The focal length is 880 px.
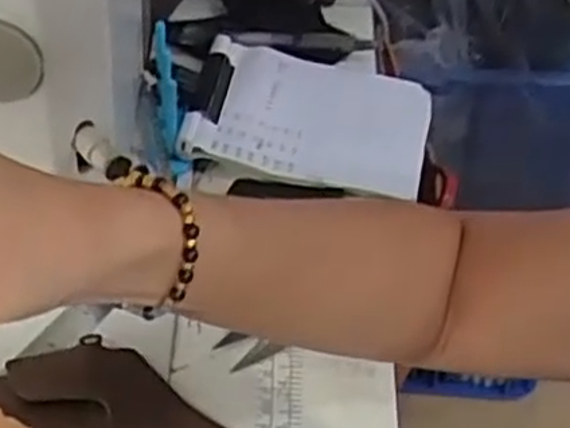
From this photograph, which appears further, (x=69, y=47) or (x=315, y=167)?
(x=315, y=167)

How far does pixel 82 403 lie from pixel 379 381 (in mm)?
145

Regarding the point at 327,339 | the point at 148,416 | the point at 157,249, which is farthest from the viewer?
the point at 148,416

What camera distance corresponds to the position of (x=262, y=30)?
58.6cm

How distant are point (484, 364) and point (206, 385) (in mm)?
139

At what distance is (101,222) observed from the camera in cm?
26.4

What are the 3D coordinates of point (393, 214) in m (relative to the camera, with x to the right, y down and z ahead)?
(0.046, 0.000, 0.379)

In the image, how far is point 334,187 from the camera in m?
0.517

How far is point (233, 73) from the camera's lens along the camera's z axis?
55.6 centimetres

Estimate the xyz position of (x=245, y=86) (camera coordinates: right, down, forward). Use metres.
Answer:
(-0.025, -0.079, 0.551)

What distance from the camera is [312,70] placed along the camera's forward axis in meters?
0.574

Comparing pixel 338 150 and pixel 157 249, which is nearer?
pixel 157 249

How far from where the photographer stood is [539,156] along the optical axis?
83.8 cm

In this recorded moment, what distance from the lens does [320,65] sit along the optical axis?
1.886 ft

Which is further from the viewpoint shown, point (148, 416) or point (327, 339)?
point (148, 416)

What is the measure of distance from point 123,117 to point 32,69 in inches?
6.10

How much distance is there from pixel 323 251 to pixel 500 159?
1.804 ft

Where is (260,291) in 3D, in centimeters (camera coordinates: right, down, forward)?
(-0.9, 2.8, 32.3)

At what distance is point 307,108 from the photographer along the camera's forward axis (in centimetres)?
54.9

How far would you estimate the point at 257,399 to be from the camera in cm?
43.8

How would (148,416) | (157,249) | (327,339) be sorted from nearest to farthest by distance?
(157,249), (327,339), (148,416)

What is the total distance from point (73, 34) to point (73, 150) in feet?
0.204

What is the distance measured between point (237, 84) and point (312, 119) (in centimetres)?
5.2
